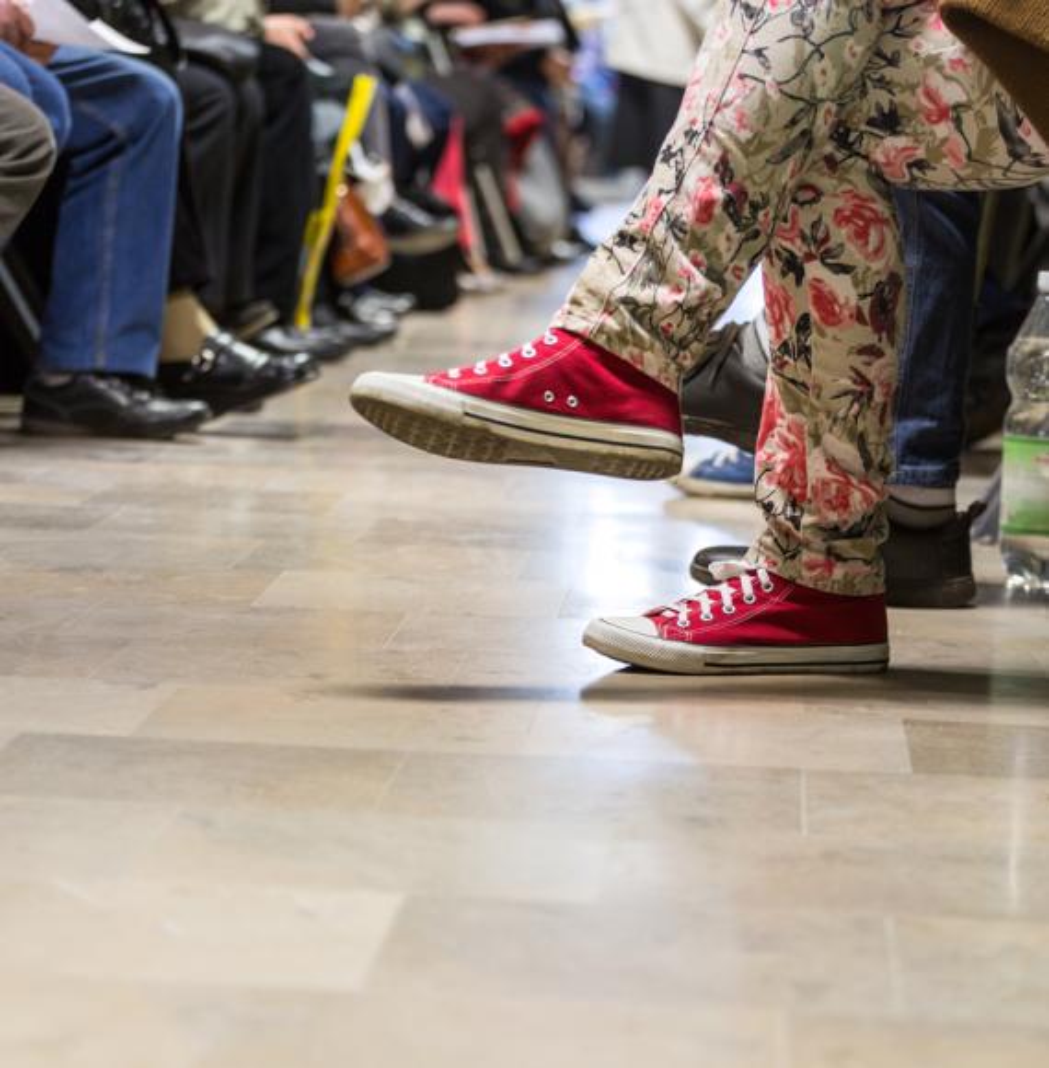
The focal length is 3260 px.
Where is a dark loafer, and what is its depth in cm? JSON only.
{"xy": [107, 409], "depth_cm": 416.6}
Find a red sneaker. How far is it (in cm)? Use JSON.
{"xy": [534, 411], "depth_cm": 275.0}
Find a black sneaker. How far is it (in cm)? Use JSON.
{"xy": [906, 564], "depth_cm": 327.6}
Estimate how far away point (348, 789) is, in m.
2.613
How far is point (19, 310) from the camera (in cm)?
433.1
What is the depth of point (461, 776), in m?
2.648
